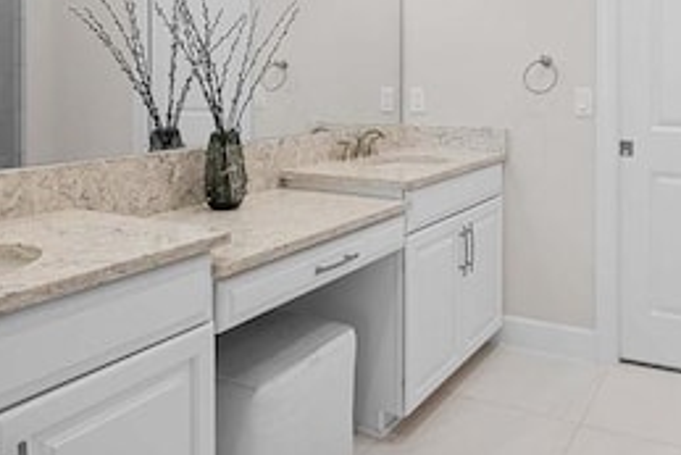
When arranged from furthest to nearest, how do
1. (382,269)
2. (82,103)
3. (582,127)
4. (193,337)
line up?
(582,127)
(382,269)
(82,103)
(193,337)

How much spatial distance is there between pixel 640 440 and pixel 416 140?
152 centimetres

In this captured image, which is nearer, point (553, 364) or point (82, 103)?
point (82, 103)

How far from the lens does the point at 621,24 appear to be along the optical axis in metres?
2.41

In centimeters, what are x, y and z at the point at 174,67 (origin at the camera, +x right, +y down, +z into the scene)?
(-48, -50, 200)

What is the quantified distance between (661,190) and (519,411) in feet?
3.34

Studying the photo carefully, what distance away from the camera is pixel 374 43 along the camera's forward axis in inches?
111

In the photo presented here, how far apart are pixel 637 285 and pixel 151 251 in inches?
81.3

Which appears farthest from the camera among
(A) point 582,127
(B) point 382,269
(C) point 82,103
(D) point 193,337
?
(A) point 582,127

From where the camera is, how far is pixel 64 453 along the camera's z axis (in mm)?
1243

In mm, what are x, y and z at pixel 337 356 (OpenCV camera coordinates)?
(14, 339, 1967)

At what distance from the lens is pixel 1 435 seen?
1152 mm

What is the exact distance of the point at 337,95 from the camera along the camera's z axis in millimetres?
2710

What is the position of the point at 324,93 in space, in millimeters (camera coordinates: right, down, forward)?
(-51, -565, 2645)

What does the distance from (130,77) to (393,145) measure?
1381 millimetres

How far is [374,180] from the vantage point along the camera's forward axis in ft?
7.11

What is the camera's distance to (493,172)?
2.71 meters

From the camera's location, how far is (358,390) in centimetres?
233

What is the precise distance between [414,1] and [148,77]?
4.77 ft

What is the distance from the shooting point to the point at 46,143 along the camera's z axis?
1.77 metres

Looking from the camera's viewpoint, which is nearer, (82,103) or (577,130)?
(82,103)

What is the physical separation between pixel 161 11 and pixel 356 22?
3.35 feet
